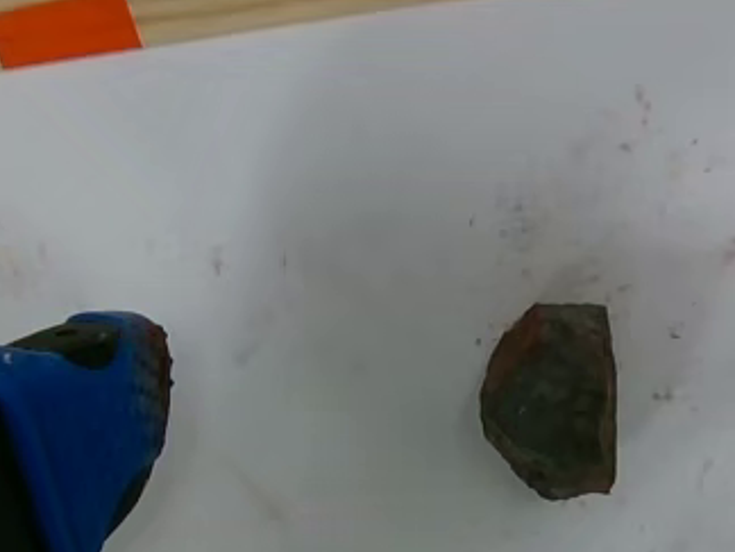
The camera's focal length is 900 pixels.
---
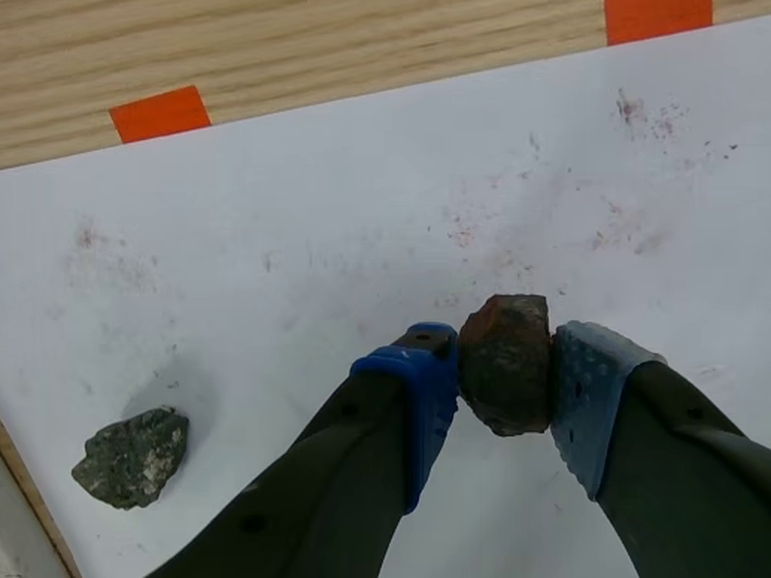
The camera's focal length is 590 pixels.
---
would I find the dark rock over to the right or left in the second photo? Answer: left
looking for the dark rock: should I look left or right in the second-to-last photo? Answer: right
